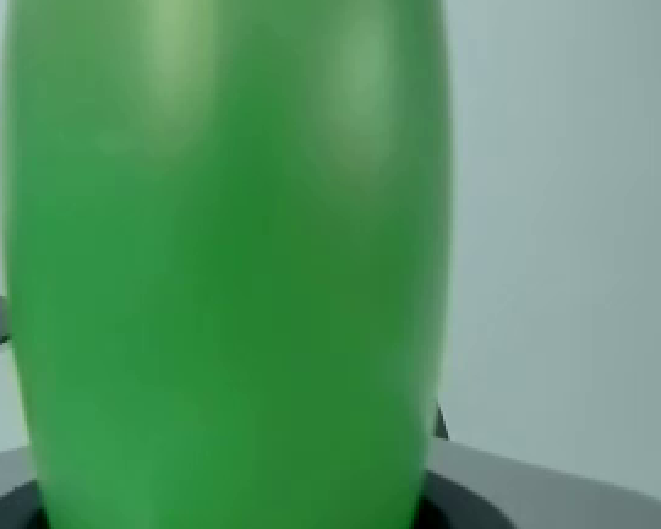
The depth of the spot at pixel <505, 180> is five hundred thirty millimetres.
The range from the camera to the spot at pixel <503, 268> is five hundred fifty-four millimetres.
The distance between the lens and the spot at pixel <466, 106> is five hundred sixteen millimetres.
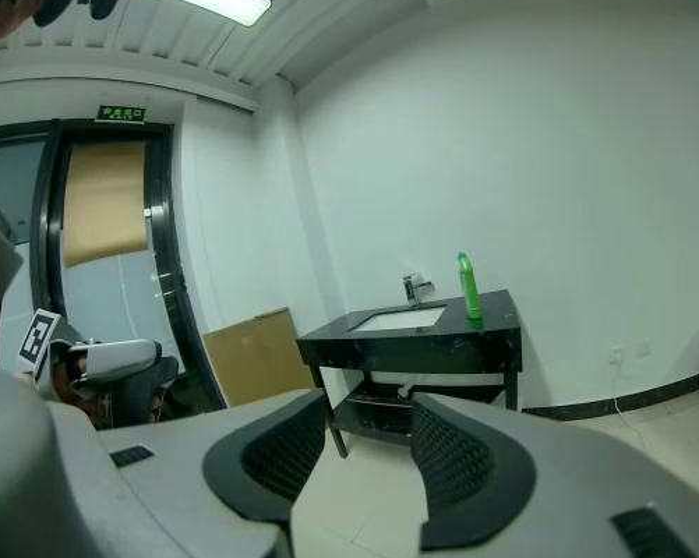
The depth of the spot at pixel <239, 246> is one thousand two hundred eighty-four millimetres.
The range from the camera to the spot at pixel <322, 198> is one thousand four hundred twenty-four millimetres.
The distance between the lens and the spot at pixel <486, 267> is nine hundred four millimetres.
